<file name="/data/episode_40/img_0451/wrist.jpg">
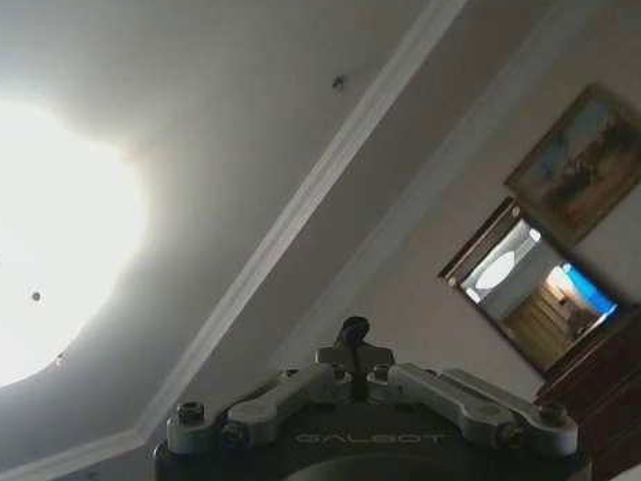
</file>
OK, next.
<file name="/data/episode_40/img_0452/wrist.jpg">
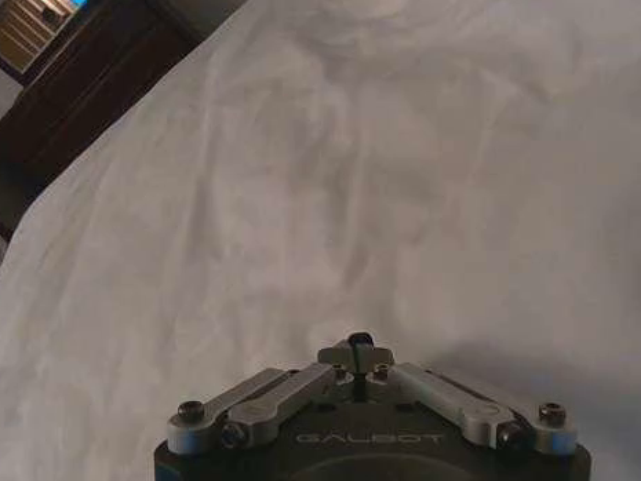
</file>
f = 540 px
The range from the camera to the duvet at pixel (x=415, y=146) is 1.2 feet.
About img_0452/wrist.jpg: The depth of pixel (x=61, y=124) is 9.1 feet.
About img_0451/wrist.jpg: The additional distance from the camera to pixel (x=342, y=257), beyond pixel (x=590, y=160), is 2.5 feet.
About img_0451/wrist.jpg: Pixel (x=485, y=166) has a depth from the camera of 11.9 feet.
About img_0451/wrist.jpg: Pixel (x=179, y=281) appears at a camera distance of 10.3 feet.
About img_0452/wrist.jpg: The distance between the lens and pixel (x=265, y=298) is 1.2 feet.
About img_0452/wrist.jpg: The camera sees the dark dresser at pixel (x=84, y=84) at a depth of 8.9 feet.
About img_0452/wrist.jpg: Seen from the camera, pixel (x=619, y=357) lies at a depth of 0.6 feet.
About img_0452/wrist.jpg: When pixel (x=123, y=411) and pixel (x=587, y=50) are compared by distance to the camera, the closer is pixel (x=587, y=50).
